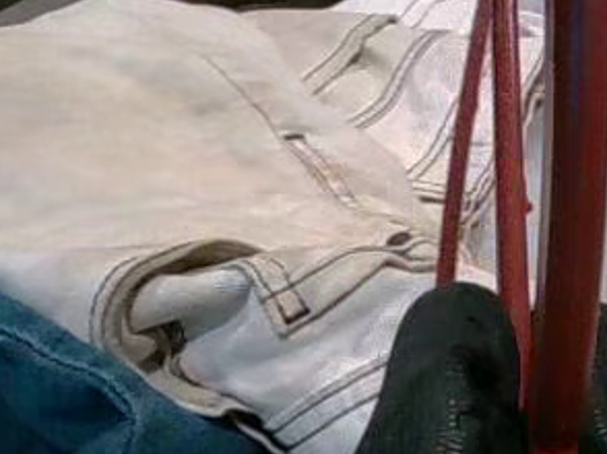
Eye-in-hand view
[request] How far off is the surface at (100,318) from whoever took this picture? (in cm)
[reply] 21.9 cm
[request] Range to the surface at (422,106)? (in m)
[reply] 0.407 m
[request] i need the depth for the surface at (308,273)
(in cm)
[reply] 21.7 cm
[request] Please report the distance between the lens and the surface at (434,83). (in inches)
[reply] 16.4 in
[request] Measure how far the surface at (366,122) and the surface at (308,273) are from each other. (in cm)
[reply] 20.2 cm
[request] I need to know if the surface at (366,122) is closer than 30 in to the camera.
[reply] Yes
